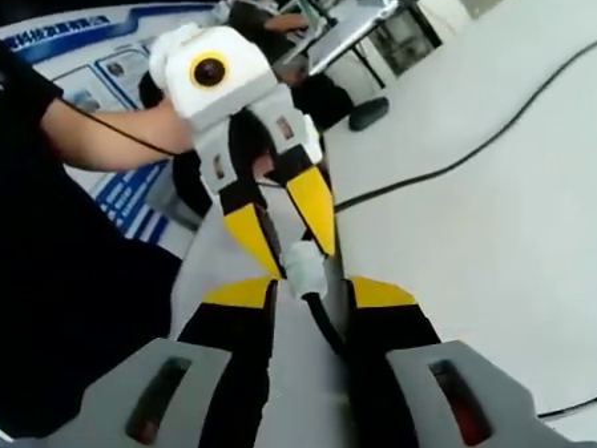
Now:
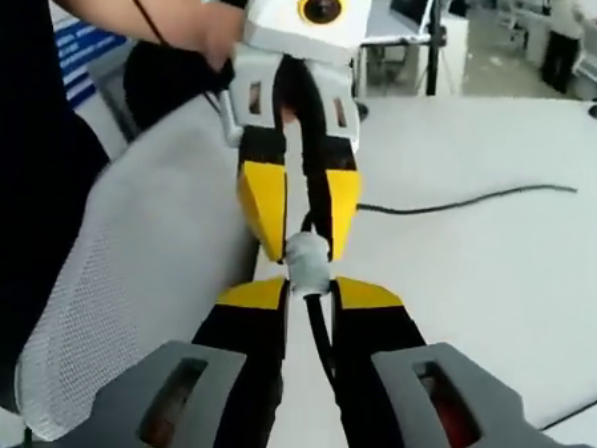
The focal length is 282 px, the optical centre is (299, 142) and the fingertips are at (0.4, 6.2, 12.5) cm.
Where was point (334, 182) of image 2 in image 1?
[295, 189]
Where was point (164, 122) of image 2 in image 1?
[209, 215]
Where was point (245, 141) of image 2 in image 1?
[223, 202]
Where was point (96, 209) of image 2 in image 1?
[179, 305]
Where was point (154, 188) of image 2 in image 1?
[224, 267]
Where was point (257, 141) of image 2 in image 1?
[229, 197]
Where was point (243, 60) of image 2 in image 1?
[202, 144]
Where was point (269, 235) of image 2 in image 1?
[266, 262]
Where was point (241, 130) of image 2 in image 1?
[218, 196]
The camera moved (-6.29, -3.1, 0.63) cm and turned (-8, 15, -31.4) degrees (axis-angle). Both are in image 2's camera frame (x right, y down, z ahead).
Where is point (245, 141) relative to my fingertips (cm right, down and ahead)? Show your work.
Match in image 1: (223, 202)
Lens distortion: small
Without the rotation = (223, 202) rotated by (8, -15, 31.4) degrees = (128, 93)
Parallax in x = 128 − 245 = -117 px
Pixels from centre = 128 − 299 = -171 px
Depth = (focal length × move right − pixels from centre × move ahead) / parallax = (282 × (-6.29) − (-171) × 0.63) / (-117) = (-1773.78 − (-107.73)) / (-117) = -1666.05 / (-117) = 14.2 cm
Right of the camera = (x − centre x) × depth / focal length = (245 − 299) × 14.2 / 282 = -2.7 cm
Down from the camera = (y − centre y) × depth / focal length = (141 − 142) × 14.2 / 282 = -0.1 cm
Offset = (right, down, depth) − fingertips = (-2.7, -0.1, 14.2) − (0.4, 6.2, 12.5) = (-3.1, -6.3, 1.7) cm
Would the fingertips close on that exact spot? no
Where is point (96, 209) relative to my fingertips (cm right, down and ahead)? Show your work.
Match in image 1: (179, 305)
Lens distortion: significant, but it mostly cancels in the depth
Without the rotation = (179, 305) rotated by (8, -15, 31.4) degrees = (20, 167)
Parallax in x = 20 − 96 = -76 px
Pixels from centre = 20 − 299 = -279 px
Depth = (focal length × move right − pixels from centre × move ahead) / parallax = (282 × (-6.29) − (-279) × 0.63) / (-76) = (-1773.78 − (-175.77)) / (-76) = -1598.01 / (-76) = 21.0 cm
Right of the camera ≈ -19.2 cm
Down from the camera ≈ 6.2 cm
Offset = (right, down, depth) − fingertips = (-19.2, 6.2, 21.0) − (0.4, 6.2, 12.5) = (-19.6, 0.0, 8.5) cm
Would the fingertips close on that exact spot? no
